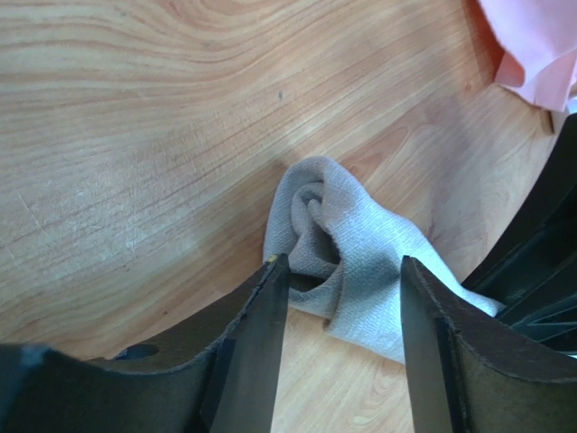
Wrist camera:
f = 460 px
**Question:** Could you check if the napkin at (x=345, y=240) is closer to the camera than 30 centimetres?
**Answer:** Yes.

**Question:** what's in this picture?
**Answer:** Dark gripper fingers are at a crumpled, light blue-grey cloth on a wood-grain surface, with another black gripper part at the right and some pink material in the top right corner.

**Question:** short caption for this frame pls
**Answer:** Gripper fingers over crumpled fabric on wood

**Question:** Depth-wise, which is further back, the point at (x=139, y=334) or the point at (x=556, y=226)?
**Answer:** point at (x=556, y=226)

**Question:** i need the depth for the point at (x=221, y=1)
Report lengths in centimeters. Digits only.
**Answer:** 17.0

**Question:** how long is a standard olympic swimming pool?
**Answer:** An Olympic swimming pool is 50 metres long.

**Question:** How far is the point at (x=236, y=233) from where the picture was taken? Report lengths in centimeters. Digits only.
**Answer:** 17.0

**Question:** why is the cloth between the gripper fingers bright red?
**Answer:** It's not red, it's a pale blue-grey.

